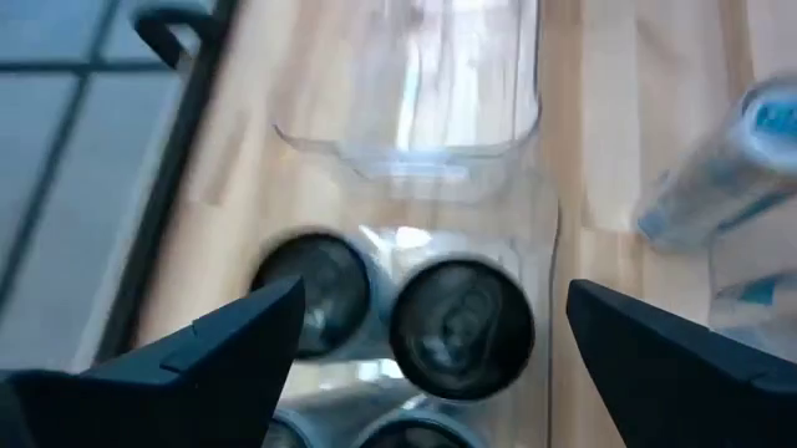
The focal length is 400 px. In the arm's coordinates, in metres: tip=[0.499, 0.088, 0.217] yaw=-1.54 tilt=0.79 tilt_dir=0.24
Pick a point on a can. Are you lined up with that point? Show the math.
Can: pixel (735, 179)
Where the gripper would land, going straight down: (454, 326)
Offset right in the image: about 0.138 m
Offset up in the image: about 0.076 m
Image right, in the arm's axes = (cos(yaw), sin(yaw)) = (cos(-1.54), sin(-1.54)) = (0.031, -1.000)
Image up, in the arm's axes = (-sin(yaw), cos(yaw)) = (1.000, 0.031)
Move = offset right * image right + offset up * image up = 0.138 * (0.031, -1.000) + 0.076 * (1.000, 0.031) = (0.080, -0.136) m
Goal = tip + move = (0.499, 0.088) + (0.080, -0.136) = (0.579, -0.048) m
Distance to move = sqrt(0.080^2 + (-0.136)^2) = 0.158 m
Lined up (within 0.02 m)? 0.158 >= 0.02, so no
